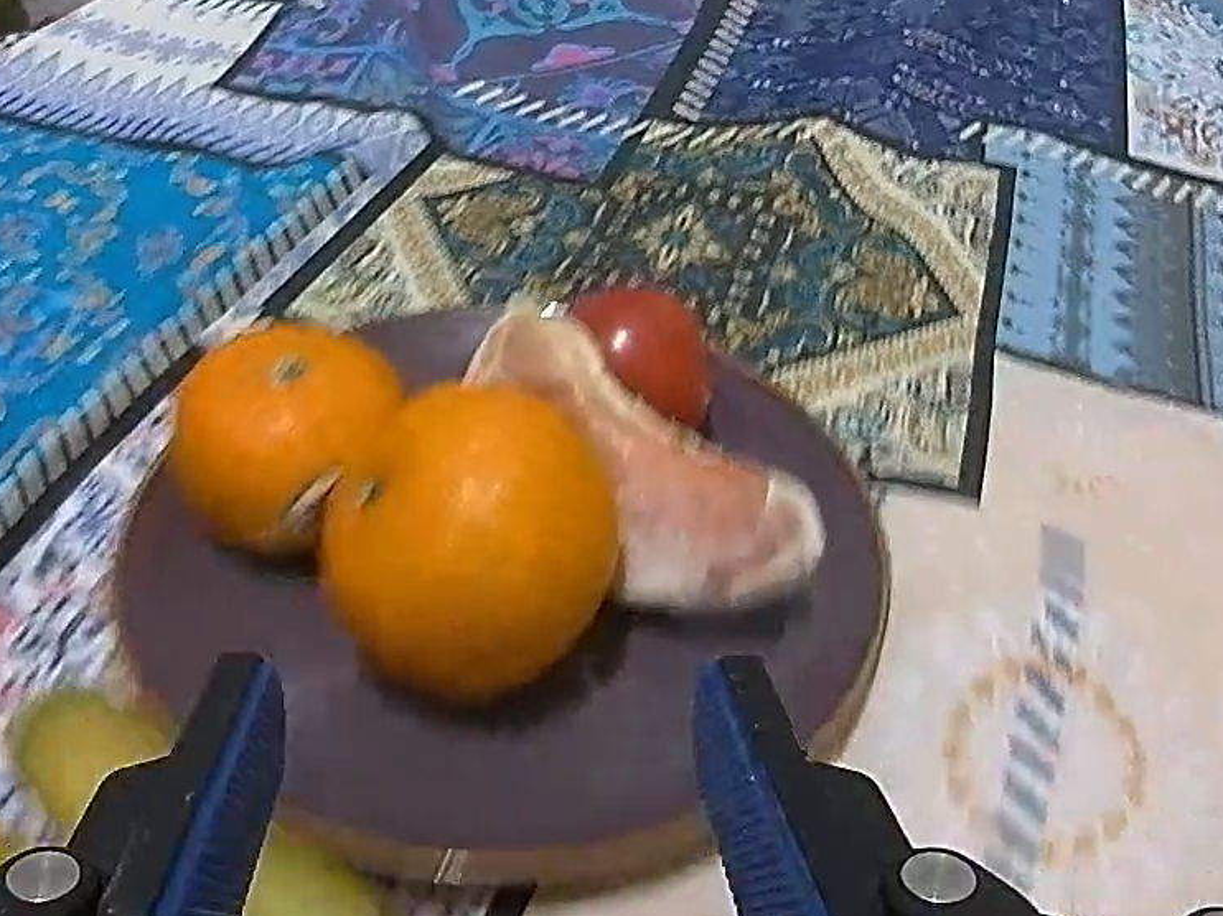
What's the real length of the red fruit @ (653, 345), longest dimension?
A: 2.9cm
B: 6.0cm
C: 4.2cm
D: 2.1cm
C: 4.2cm
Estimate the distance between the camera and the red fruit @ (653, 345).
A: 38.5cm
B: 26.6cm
B: 26.6cm
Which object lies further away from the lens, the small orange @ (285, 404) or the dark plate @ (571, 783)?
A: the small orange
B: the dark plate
A: the small orange
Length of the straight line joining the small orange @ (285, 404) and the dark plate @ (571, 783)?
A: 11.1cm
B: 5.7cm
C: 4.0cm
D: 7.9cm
A: 11.1cm
